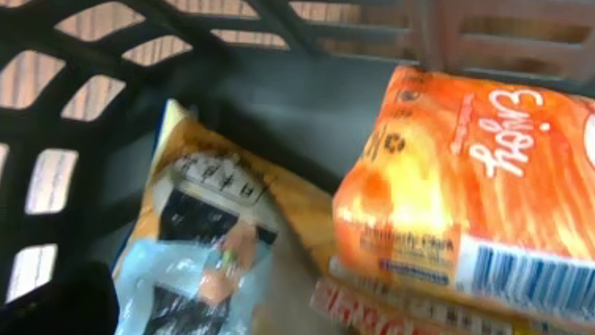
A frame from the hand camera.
Q1. The barcode at column 548, row 285 right of the gripper? Return JSON.
A1. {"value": true}

Q2. I'd like the distance from the camera to the barcode at column 548, row 285. (Unit: inches) Return JSON.
A2. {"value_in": 4.1}

